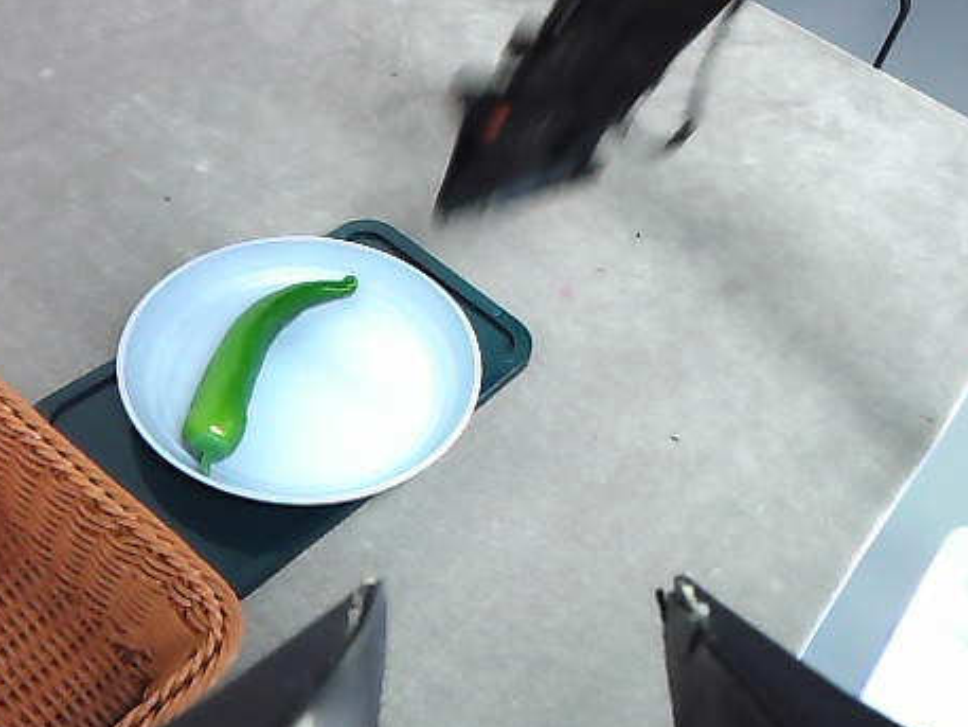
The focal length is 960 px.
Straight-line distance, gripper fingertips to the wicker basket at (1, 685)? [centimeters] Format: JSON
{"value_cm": 39.0}
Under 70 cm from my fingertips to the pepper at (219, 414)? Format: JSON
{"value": true}
